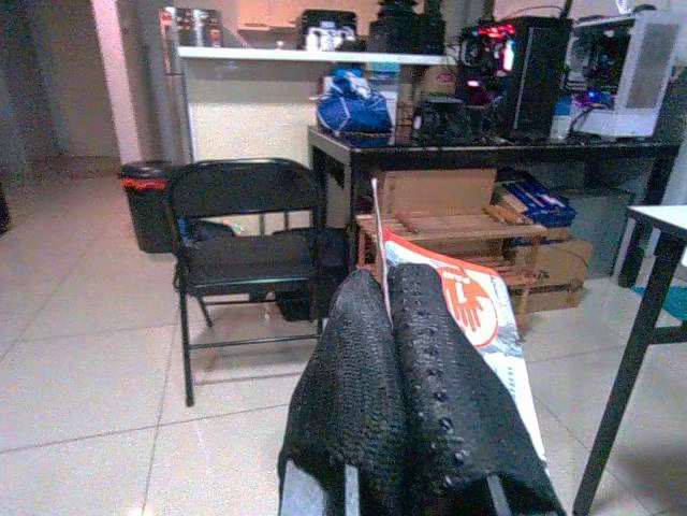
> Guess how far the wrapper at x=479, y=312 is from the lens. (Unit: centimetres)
Around 12.0cm
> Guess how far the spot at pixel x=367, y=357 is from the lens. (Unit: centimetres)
Around 6.6cm
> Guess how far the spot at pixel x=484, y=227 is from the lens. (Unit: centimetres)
Around 127.9cm
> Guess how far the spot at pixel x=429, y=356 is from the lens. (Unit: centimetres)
Around 6.6cm
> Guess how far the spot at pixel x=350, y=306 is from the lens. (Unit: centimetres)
Around 8.0cm
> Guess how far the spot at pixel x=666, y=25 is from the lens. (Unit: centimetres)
Around 136.5cm
